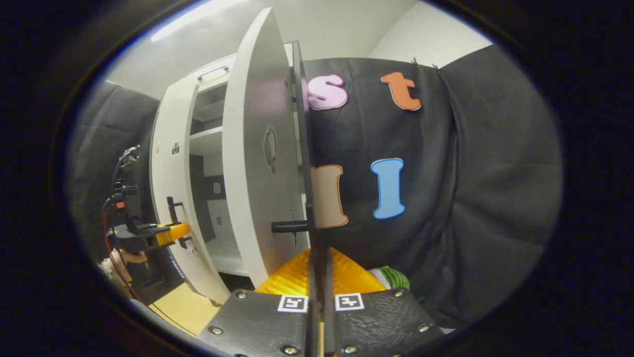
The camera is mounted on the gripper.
### Would the point at [348, 155] be farther from the viewpoint than the point at [190, 211]? (Y/N)
Y

### Give an estimate of the distance between the point at [363, 245] and the point at [352, 141]. Give it in centimetres. Leave out the unit.
33.1

### Depth to the point at [363, 245], please. Give it in centimetres. Leave out the unit.
43.0

### How far away does the point at [222, 240] sit from the point where this was shot, in centimetres? Leave out the unit.
36.9

### So how far is the point at [348, 154] from the point at [222, 240], in centimetres? Leave out the unit.
43.2

### Can you tell how far the point at [366, 162] is from the camera, in centimetres? Leave out the unit.
41.1

### dist the point at [190, 211] to the point at [366, 162], in centimetres? Leave out the unit.
39.5

### What's the distance from my viewpoint to the point at [352, 141], in centimetres? Leave out the unit.
41.0

